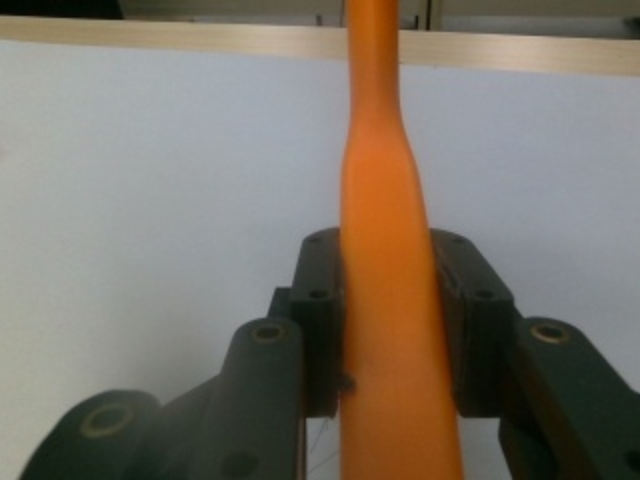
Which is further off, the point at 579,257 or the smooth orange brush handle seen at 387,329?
point at 579,257
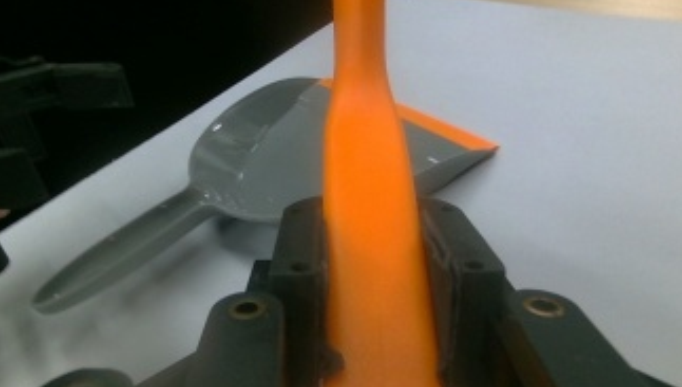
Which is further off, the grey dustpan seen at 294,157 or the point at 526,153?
grey dustpan seen at 294,157
